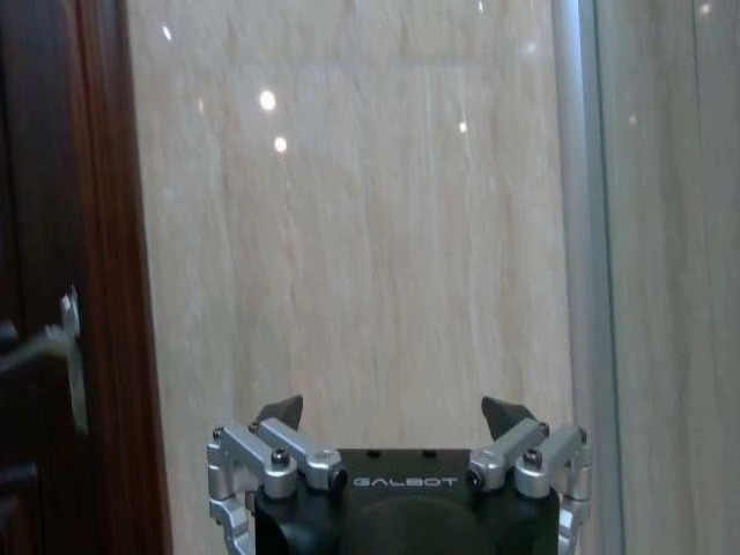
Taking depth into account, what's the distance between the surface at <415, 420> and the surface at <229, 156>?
324 mm.
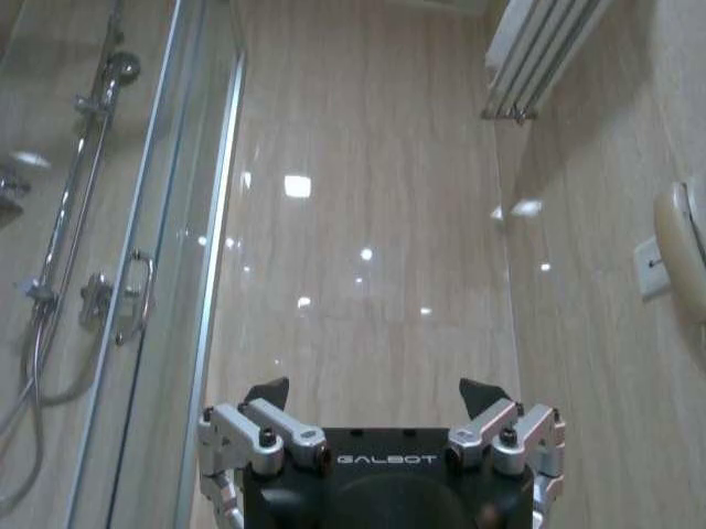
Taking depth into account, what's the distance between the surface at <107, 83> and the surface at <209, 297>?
781 mm.
